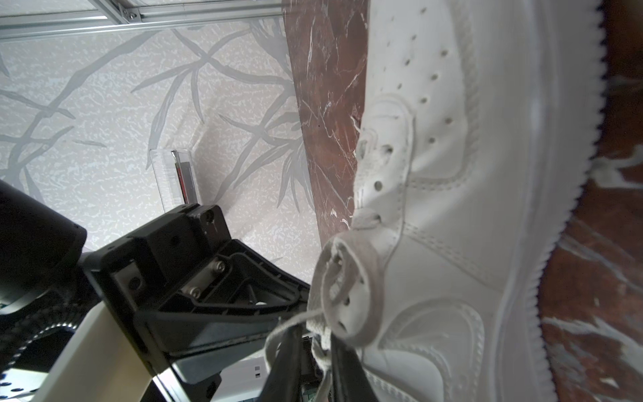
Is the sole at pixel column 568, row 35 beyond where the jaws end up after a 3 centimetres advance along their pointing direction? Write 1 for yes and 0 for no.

0

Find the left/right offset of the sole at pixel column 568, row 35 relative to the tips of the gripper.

Right 77 millimetres

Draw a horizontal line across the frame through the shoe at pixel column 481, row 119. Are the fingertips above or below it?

Below

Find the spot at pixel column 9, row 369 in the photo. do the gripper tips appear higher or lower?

Higher

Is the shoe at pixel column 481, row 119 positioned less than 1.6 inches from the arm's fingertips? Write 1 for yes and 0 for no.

0

